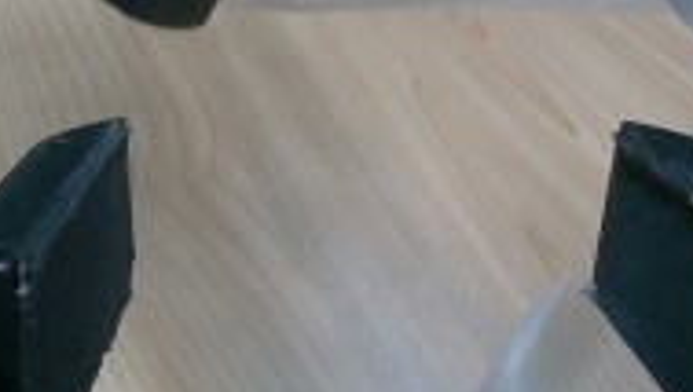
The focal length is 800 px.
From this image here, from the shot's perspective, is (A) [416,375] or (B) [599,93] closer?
(A) [416,375]

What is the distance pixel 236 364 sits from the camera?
10.60 inches

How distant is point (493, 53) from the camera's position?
1.291ft

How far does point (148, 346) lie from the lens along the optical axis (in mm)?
268

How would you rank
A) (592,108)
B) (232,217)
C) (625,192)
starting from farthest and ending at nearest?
(592,108) → (232,217) → (625,192)

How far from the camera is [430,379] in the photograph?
276 mm

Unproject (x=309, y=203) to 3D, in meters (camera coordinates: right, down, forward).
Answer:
(-0.015, 0.003, 0.318)

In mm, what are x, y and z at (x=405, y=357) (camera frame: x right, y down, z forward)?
(19, 55, 280)

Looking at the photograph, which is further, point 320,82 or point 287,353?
point 320,82

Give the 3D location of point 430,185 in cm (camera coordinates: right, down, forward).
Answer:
(3.4, -0.5, 33.3)

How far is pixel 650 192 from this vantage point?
0.093 meters

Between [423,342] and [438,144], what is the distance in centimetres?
9.8

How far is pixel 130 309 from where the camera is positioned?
27.6 centimetres

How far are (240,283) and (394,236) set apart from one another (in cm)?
6.4

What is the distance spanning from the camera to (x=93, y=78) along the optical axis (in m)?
0.346

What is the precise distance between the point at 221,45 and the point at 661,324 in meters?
0.307

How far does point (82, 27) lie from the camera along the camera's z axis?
36.8 cm

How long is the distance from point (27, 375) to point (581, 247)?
0.914 ft

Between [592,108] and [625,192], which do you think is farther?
[592,108]

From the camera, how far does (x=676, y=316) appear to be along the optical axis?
9.0 centimetres

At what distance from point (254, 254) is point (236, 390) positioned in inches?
2.15

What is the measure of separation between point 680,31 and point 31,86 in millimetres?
326

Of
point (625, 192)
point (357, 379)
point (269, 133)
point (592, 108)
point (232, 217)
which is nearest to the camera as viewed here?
point (625, 192)
